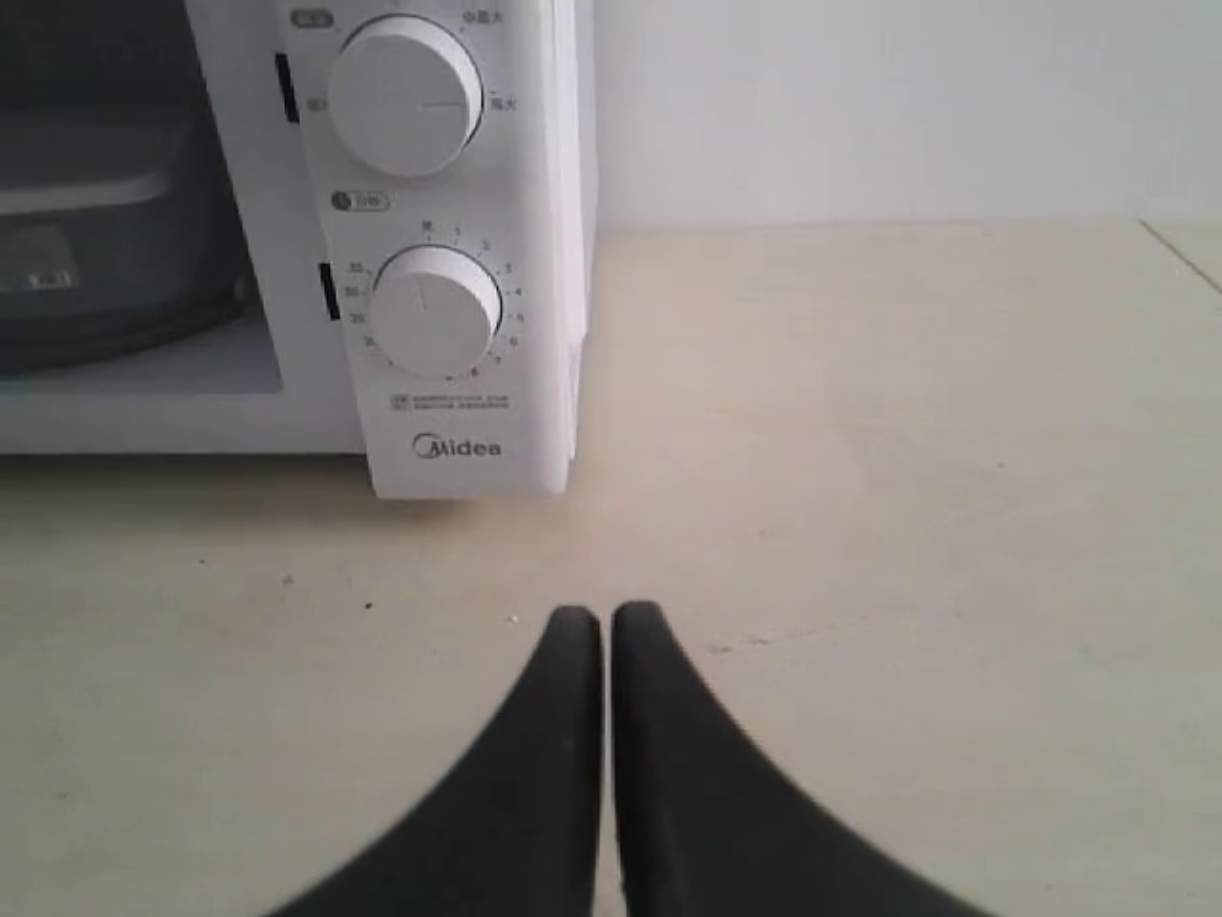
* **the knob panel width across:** 1.7 in
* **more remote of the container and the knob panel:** the container
